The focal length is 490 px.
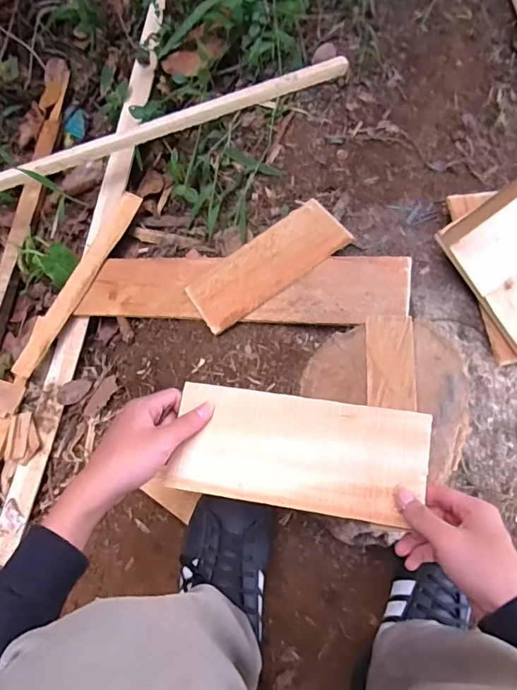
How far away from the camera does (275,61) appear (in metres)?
0.821

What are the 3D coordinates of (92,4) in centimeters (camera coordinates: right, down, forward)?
(-36.4, -74.7, 107.9)

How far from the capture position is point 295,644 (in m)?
0.600

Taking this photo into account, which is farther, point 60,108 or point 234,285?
point 60,108

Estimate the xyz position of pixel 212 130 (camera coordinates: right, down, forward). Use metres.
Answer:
(-0.080, -0.370, 0.848)

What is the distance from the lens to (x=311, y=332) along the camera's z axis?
68.6 cm

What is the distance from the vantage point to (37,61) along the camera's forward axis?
1159 mm

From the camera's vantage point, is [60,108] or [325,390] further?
[60,108]

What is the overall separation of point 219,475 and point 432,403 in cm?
22.6

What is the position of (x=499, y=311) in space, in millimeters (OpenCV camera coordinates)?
(317, -44, 646)

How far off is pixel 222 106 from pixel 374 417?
606mm

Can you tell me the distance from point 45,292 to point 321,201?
20.48 inches

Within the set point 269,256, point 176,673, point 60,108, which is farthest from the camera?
point 60,108

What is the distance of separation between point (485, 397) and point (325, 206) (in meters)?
0.356

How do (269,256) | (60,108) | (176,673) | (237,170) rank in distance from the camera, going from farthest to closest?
(60,108)
(237,170)
(269,256)
(176,673)

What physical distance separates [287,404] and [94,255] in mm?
525

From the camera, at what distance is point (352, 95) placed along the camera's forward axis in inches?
31.24

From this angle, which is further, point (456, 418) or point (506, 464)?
point (506, 464)

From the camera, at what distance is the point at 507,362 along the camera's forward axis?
0.663 m

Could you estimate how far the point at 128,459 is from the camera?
0.435m

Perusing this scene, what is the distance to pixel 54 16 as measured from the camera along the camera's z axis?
114.3 centimetres

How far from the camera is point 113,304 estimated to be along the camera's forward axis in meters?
0.803

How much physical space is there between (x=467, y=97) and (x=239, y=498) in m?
0.705
